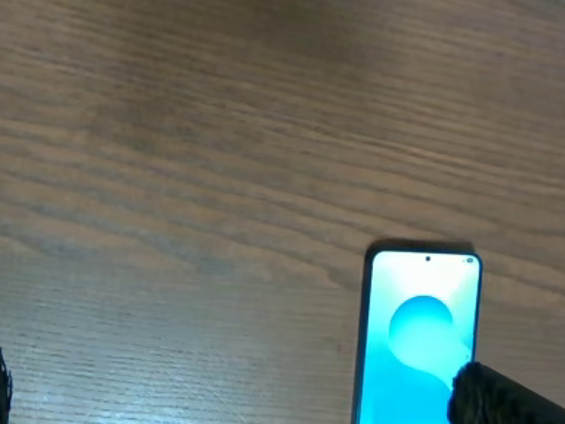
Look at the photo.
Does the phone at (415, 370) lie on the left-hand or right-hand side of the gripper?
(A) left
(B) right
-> (B) right
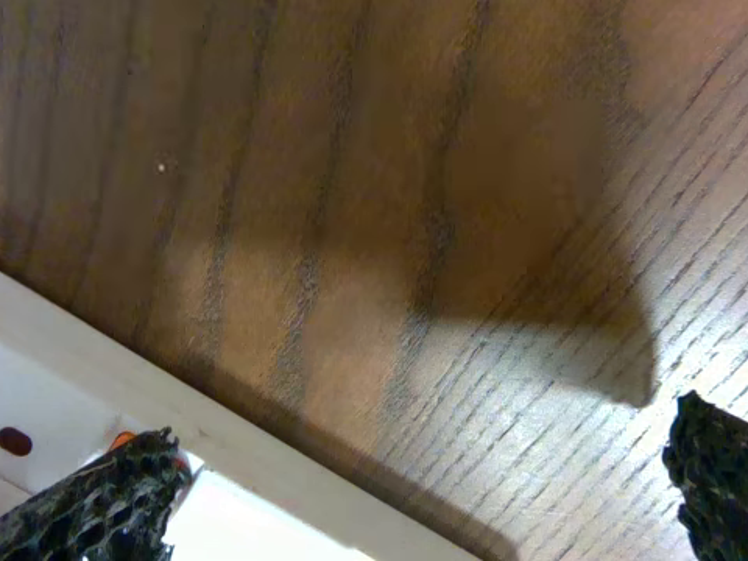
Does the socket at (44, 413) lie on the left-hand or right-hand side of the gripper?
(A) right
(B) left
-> (B) left
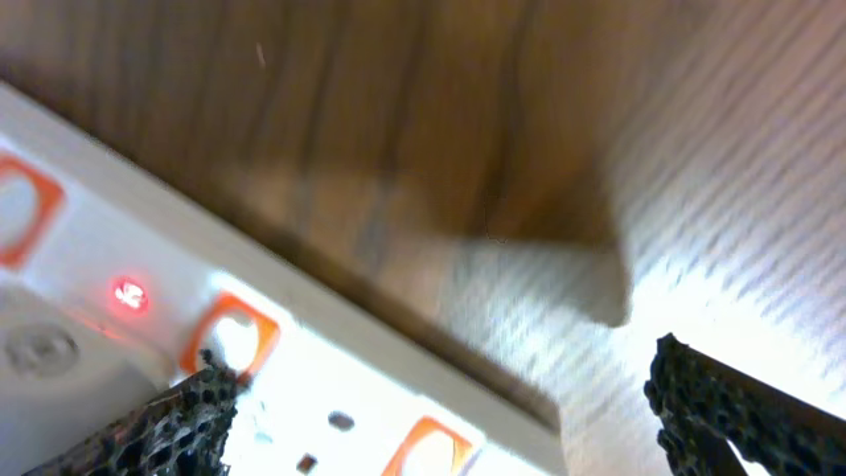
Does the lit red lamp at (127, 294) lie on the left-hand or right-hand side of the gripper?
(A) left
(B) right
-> (A) left
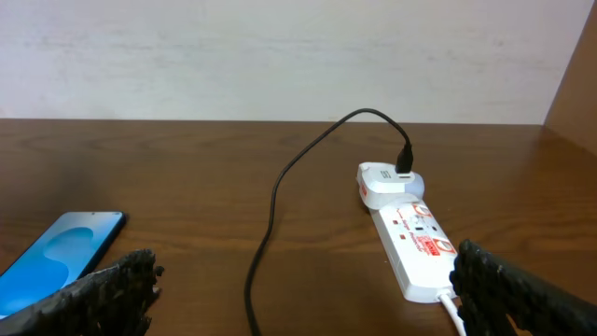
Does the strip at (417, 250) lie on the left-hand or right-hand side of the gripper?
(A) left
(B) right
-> (B) right
